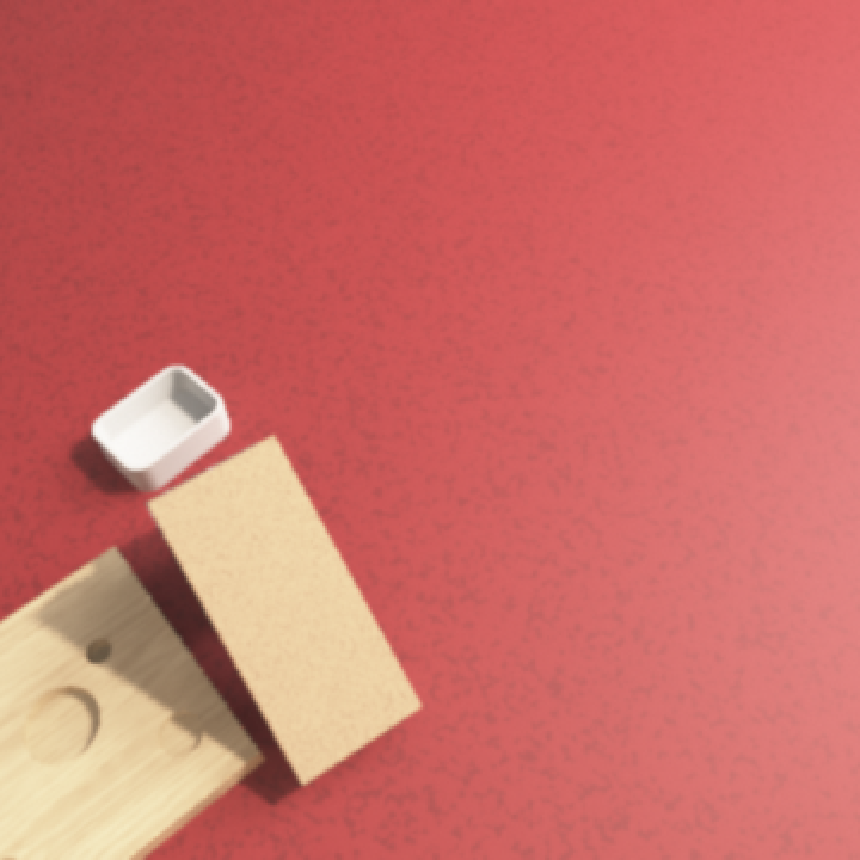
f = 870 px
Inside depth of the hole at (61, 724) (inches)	0.3 inches
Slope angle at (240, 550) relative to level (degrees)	35°
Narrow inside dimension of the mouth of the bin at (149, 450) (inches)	1.9 inches
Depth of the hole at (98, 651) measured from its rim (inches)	0.4 inches
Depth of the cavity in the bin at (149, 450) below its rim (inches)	0.9 inches
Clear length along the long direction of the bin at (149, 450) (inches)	2.6 inches
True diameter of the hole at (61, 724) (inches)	1.6 inches
